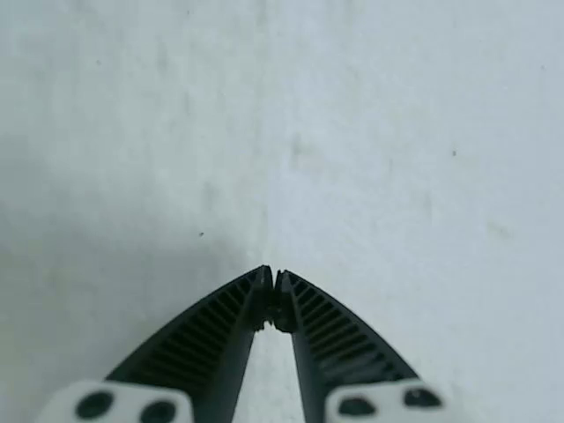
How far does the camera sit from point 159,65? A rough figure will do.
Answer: 13 cm
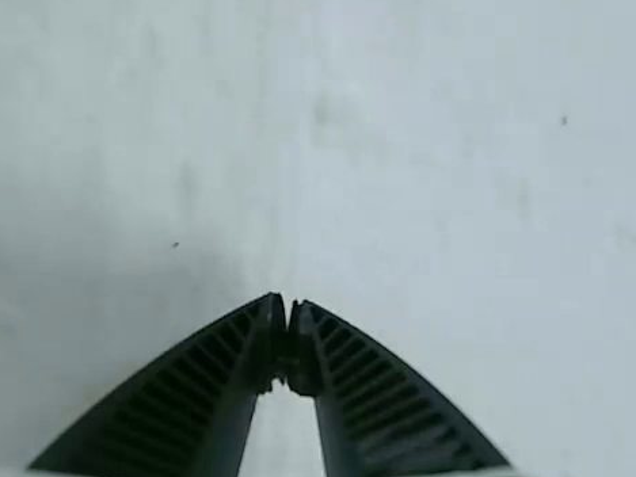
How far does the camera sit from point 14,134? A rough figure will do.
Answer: 13 cm
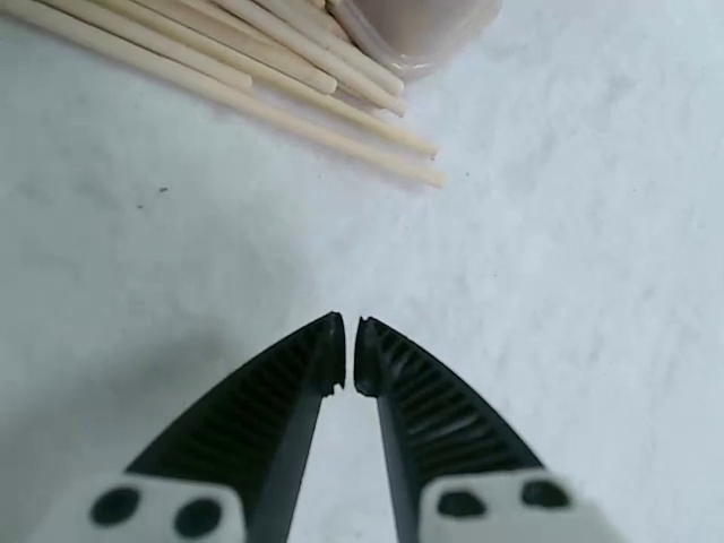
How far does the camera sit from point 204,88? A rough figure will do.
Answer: 16 cm
